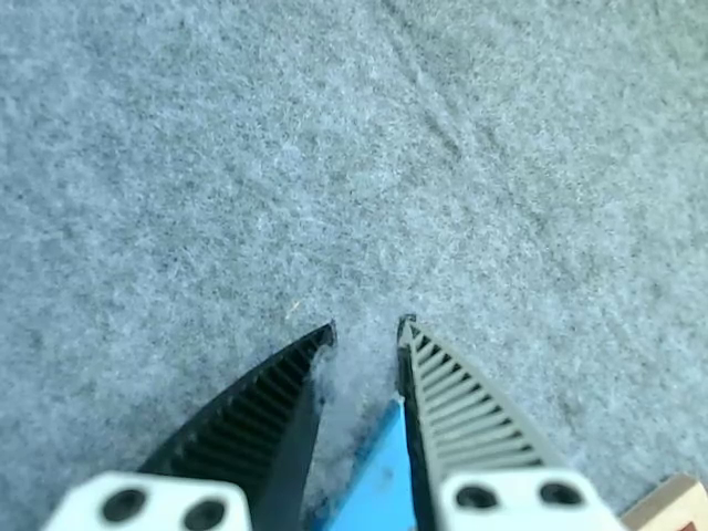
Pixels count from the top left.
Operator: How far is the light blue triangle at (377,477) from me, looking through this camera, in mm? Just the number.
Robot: 135
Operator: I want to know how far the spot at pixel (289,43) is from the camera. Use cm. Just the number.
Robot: 14.4
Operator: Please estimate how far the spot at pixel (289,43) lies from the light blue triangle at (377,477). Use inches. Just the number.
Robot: 4.9
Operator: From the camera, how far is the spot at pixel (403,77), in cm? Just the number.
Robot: 15.2
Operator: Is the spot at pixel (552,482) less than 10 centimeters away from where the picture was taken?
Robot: Yes
